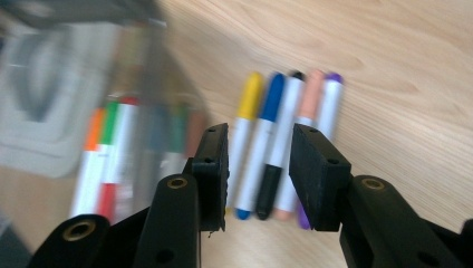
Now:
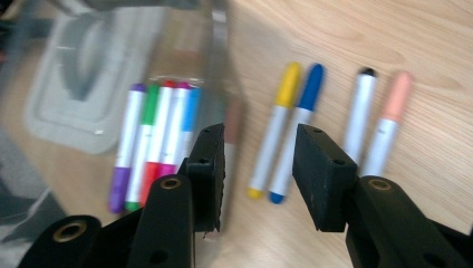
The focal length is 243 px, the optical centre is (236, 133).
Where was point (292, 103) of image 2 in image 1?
[255, 114]
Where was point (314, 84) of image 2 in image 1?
[275, 94]
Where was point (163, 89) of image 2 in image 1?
[123, 106]
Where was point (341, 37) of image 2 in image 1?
[301, 44]
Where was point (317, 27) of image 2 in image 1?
[277, 35]
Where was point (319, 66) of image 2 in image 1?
[280, 75]
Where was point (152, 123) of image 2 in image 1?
[111, 142]
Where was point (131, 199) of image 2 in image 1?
hidden
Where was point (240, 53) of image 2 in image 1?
[202, 64]
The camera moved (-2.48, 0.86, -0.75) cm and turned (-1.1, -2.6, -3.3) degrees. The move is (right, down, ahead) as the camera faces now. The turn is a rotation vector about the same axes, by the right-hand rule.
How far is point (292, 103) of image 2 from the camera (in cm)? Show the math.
Same point in image 1: (255, 114)
Lens distortion: small
With the camera's turn undone = (255, 114) rotated by (1.1, 2.6, 3.3) degrees = (267, 111)
Shift in x = 267 - 292 = -25 px
Pixels from centre = 267 - 236 = 31 px
Depth = (focal length × move right - pixels from centre × move ahead) / shift = (243 × (-2.48) - 31 × (-0.75)) / (-25) = (-602.64 - (-23.25)) / (-25) = -579.39 / (-25) = 23.2 cm
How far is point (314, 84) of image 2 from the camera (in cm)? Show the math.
Same point in image 1: (275, 94)
Lens distortion: small
With the camera's turn undone = (275, 94) rotated by (1.1, 2.6, 3.3) degrees = (289, 92)
Shift in x = 289 - 314 = -25 px
Pixels from centre = 289 - 236 = 53 px
Depth = (focal length × move right - pixels from centre × move ahead) / shift = (243 × (-2.48) - 53 × (-0.75)) / (-25) = (-602.64 - (-39.75)) / (-25) = -562.89 / (-25) = 22.5 cm
